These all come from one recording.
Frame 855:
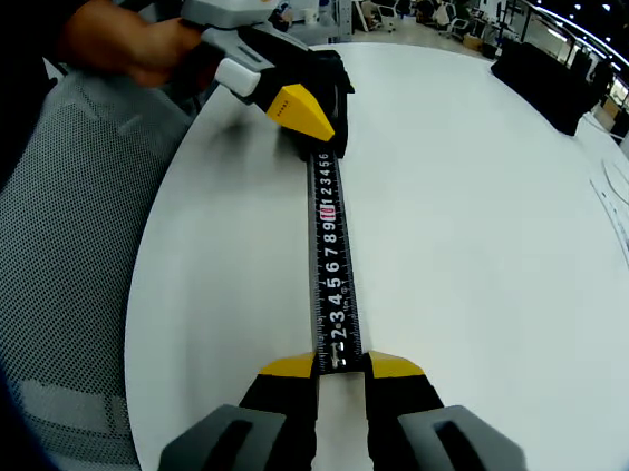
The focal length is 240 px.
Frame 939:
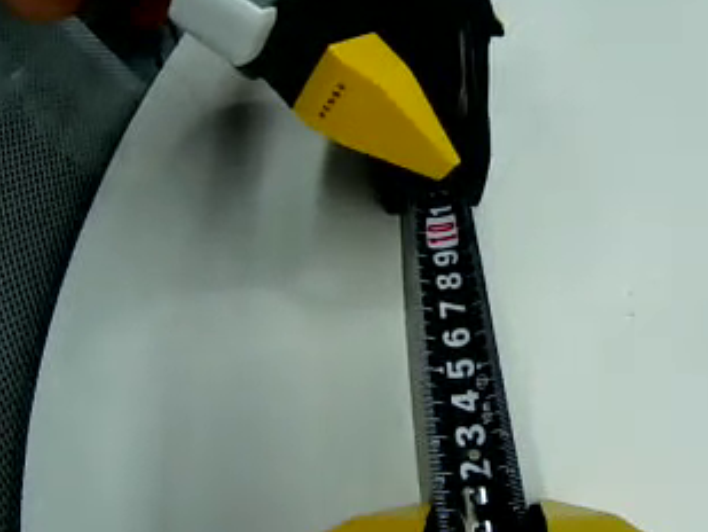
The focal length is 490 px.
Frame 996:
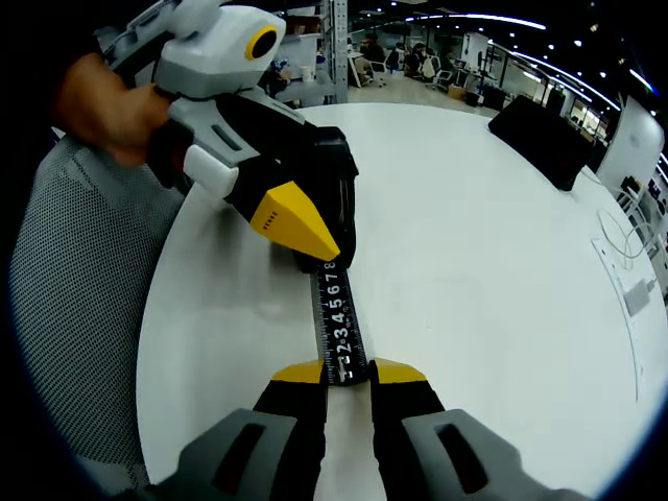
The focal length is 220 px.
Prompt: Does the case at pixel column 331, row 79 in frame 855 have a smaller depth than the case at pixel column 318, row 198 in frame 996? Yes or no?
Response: No.

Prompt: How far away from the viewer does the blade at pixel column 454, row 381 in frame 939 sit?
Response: 0.129 m.

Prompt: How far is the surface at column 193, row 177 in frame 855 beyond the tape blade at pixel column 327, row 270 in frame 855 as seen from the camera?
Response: 0.078 m.

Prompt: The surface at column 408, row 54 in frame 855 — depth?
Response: 0.346 m.

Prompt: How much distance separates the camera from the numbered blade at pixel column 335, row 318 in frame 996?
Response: 0.126 m.

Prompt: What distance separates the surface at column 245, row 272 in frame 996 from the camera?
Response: 0.163 m.

